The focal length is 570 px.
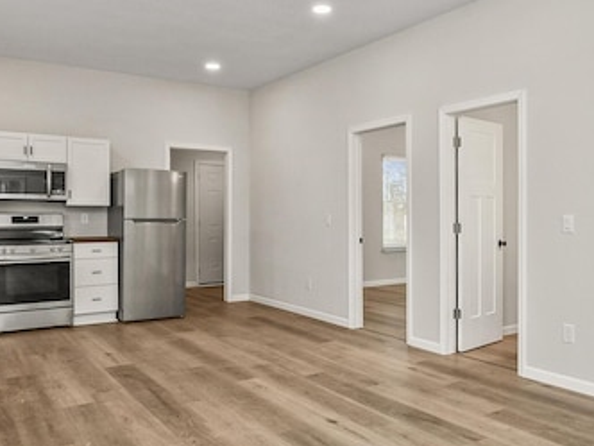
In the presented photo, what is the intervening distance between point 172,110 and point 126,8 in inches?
100

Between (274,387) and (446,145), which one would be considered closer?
(274,387)

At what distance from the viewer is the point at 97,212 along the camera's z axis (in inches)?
267

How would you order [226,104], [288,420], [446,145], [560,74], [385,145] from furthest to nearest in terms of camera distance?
[385,145] > [226,104] > [446,145] > [560,74] > [288,420]

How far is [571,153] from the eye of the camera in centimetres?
374

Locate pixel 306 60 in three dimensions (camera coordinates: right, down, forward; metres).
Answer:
(0.12, -1.74, 6.26)

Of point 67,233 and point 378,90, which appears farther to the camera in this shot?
point 67,233

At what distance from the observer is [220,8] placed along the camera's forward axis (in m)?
4.77

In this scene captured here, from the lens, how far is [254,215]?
7.69 meters

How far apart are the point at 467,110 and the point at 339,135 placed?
173 cm

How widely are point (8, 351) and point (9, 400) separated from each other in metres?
1.49

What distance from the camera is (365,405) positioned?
11.3 feet

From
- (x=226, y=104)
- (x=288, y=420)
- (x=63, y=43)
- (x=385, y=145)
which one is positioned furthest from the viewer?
(x=385, y=145)

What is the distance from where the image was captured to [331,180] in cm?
617

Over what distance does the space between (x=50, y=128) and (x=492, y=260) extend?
4.95m

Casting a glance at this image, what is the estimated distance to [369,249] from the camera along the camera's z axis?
31.4 feet

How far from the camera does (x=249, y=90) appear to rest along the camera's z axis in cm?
782

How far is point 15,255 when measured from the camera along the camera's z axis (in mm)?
5778

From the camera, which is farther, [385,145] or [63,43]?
[385,145]

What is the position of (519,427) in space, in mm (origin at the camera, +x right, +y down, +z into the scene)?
(1228, 1124, 3035)

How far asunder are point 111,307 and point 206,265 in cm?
337

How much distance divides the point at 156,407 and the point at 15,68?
4559 mm

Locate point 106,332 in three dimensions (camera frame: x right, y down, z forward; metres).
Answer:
(-1.92, 1.12, 5.83)
